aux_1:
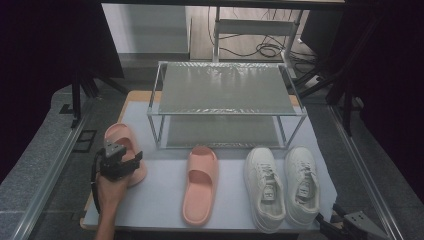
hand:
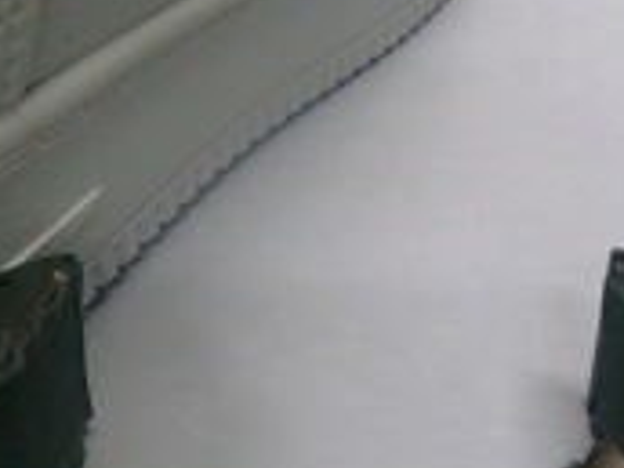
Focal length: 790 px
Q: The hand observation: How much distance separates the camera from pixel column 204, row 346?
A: 11.1 centimetres
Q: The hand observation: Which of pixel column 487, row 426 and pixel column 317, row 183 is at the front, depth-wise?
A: pixel column 487, row 426
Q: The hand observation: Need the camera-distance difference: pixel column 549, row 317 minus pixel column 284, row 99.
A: -2.1 centimetres
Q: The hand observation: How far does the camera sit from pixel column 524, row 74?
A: 16.0 centimetres
